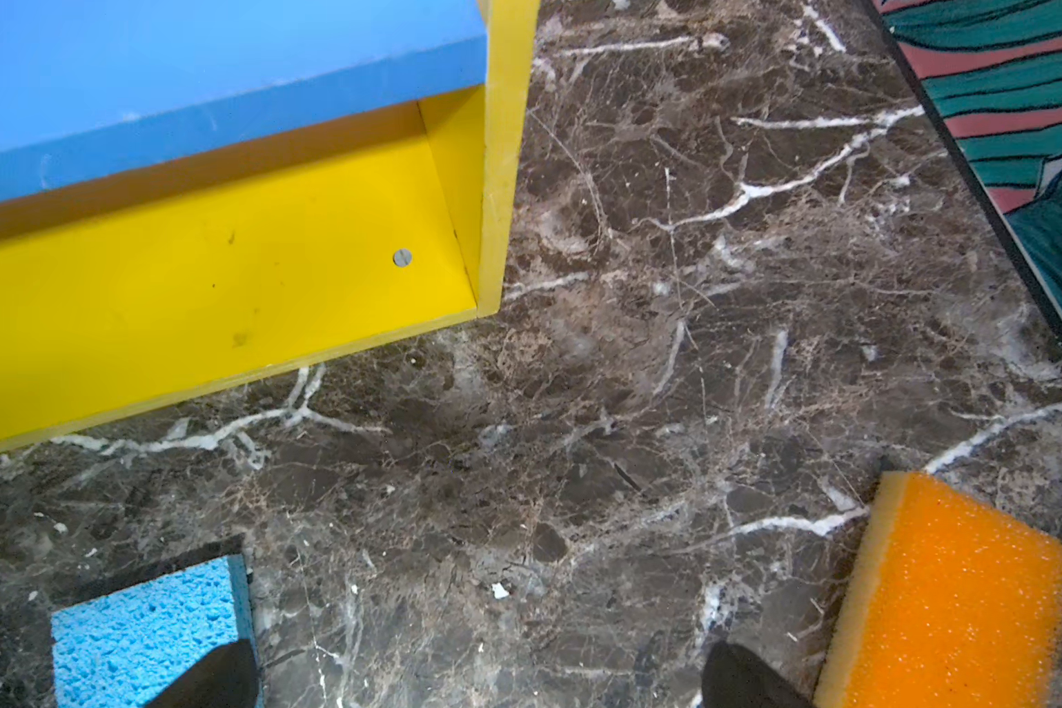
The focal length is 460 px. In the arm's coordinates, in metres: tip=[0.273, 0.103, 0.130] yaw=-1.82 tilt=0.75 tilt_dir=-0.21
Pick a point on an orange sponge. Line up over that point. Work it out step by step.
Orange sponge: pixel (945, 636)
Spot straight below the gripper: (481, 602)
Offset right in the image ~ 0.194 m
Offset up in the image ~ -0.011 m
Image right, in the arm's axes = (cos(yaw), sin(yaw)) = (cos(-1.82), sin(-1.82)) = (-0.247, -0.969)
Image up, in the arm's axes = (-sin(yaw), cos(yaw)) = (0.969, -0.247)
Move = offset right * image right + offset up * image up = 0.194 * (-0.247, -0.969) + (-0.011) * (0.969, -0.247) = (-0.059, -0.185) m
New position = tip + move = (0.273, 0.103) + (-0.059, -0.185) = (0.214, -0.082) m
Length of the move = sqrt((-0.059)**2 + (-0.185)**2) = 0.194 m
Lined up to begin with (within 0.02 m)? 0.194 >= 0.02, so no
